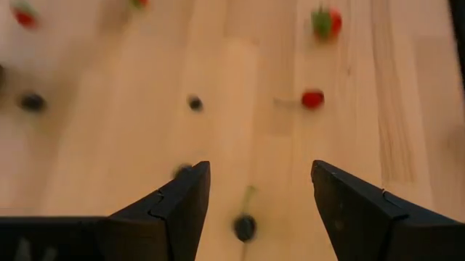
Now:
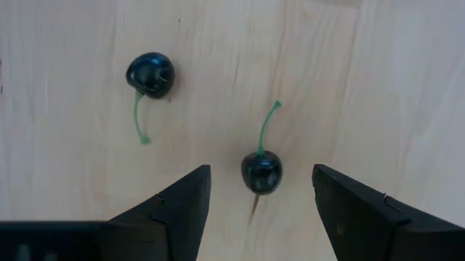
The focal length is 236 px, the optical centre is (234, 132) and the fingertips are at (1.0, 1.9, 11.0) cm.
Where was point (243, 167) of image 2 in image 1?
[233, 225]
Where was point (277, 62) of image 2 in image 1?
[251, 165]
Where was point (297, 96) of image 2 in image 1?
[263, 182]
